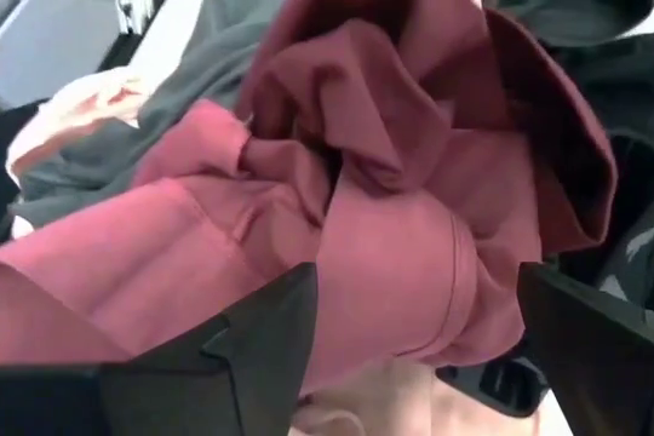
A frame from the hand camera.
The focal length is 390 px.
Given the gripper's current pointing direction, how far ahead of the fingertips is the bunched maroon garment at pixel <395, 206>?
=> 1.9 cm
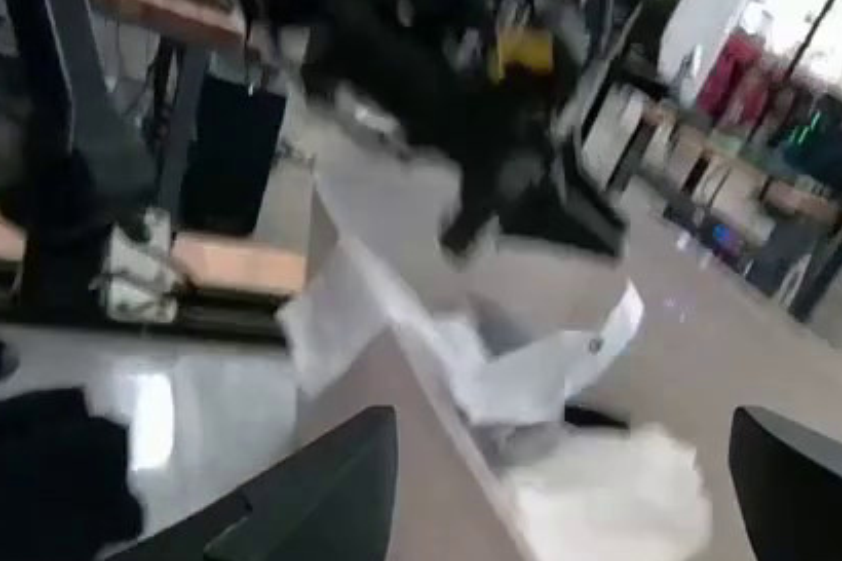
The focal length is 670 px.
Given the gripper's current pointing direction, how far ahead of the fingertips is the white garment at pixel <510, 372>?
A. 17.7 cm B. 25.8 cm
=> B. 25.8 cm
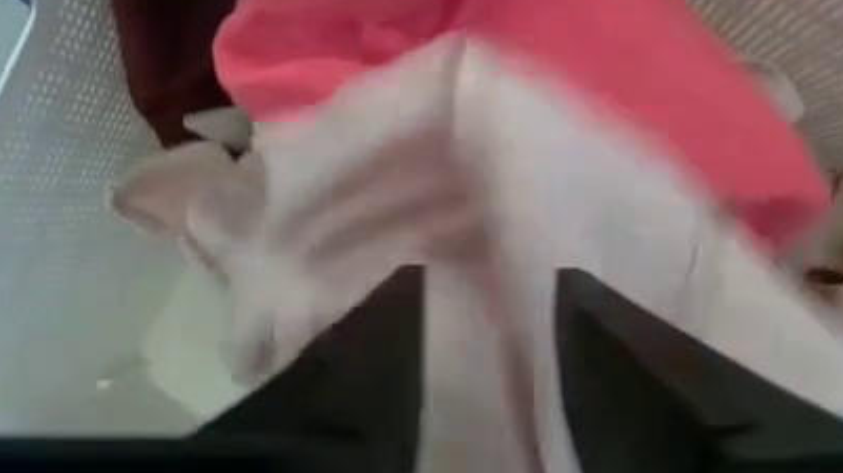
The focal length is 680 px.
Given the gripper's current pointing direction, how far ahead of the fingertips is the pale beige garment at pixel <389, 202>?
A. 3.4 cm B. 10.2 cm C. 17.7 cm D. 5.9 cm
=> A. 3.4 cm
